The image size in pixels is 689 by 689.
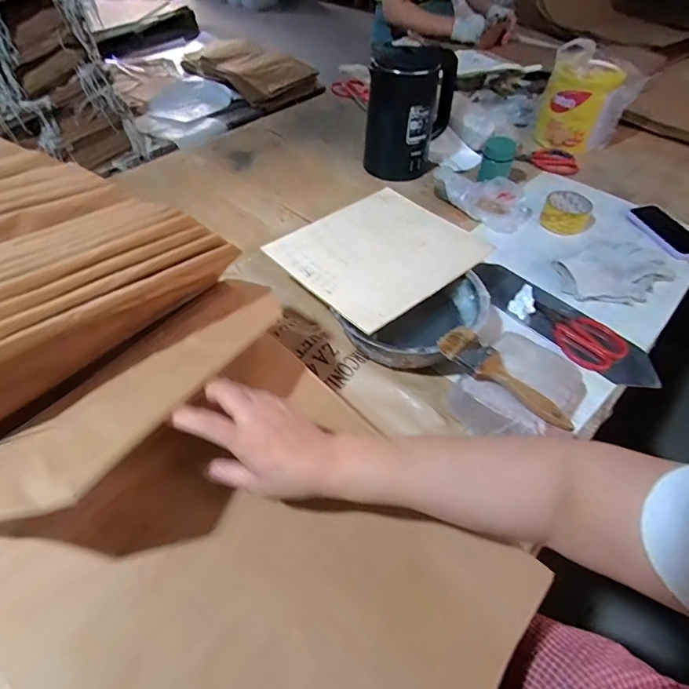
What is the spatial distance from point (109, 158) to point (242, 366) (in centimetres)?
209.1

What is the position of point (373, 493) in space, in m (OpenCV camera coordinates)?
(0.025, 0.126, 0.380)

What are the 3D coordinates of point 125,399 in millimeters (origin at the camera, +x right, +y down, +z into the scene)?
(-171, 42, 353)

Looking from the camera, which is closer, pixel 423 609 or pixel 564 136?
pixel 423 609

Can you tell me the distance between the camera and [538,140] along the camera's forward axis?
3.947ft

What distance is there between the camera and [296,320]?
0.706 metres

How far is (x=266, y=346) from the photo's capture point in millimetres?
557

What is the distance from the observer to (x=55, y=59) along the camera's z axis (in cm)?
183.8

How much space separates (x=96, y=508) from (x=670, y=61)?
1.950 m

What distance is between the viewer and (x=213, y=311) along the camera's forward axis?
48.7 cm

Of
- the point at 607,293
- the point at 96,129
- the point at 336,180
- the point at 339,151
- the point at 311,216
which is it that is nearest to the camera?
the point at 607,293

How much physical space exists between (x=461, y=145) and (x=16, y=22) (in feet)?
5.863

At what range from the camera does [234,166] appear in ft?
3.427

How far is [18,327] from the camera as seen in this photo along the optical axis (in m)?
0.333

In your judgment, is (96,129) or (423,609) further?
(96,129)

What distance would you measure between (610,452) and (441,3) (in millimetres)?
2102

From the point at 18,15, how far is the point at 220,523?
2.204m

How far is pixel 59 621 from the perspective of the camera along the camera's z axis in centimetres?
34.5

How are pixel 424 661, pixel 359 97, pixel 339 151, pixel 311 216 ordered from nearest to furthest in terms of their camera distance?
pixel 424 661 < pixel 311 216 < pixel 339 151 < pixel 359 97

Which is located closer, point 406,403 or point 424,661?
point 424,661

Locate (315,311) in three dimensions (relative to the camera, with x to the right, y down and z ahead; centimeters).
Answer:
(-4.7, -5.3, 72.0)

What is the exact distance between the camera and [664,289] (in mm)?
764

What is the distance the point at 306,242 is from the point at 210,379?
0.363 m
